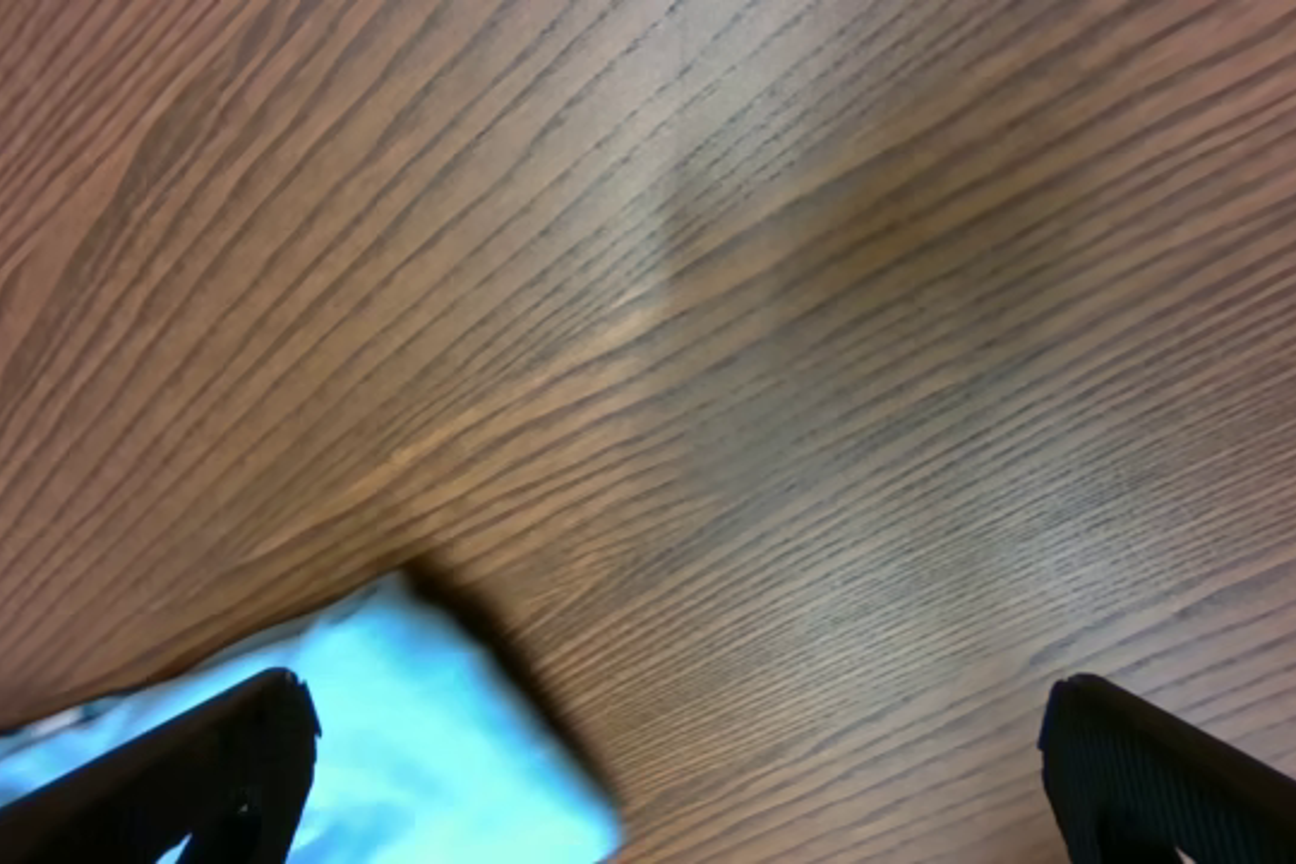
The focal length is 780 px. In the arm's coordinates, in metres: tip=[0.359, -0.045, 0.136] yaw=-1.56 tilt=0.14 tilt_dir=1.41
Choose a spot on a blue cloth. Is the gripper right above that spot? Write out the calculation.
Blue cloth: at (452, 783)
Going straight down, the gripper lands at: (747, 354)
Gap right in the image ≈ -0.109 m
Gap up in the image ≈ -0.180 m
Image right, in the arm's axes = (cos(yaw), sin(yaw)) = (cos(-1.56), sin(-1.56)) = (0.011, -1.000)
Image up, in the arm's axes = (-sin(yaw), cos(yaw)) = (1.000, 0.011)
Move = gap right * image right + gap up * image up = -0.109 * (0.011, -1.000) + (-0.180) * (1.000, 0.011) = (-0.181, 0.107) m
Goal = tip + move = (0.359, -0.045) + (-0.181, 0.107) = (0.178, 0.062) m
Length of the move = sqrt((-0.181)^2 + 0.107^2) = 0.210 m
Lined up (within 0.02 m)? 0.210 >= 0.02, so no
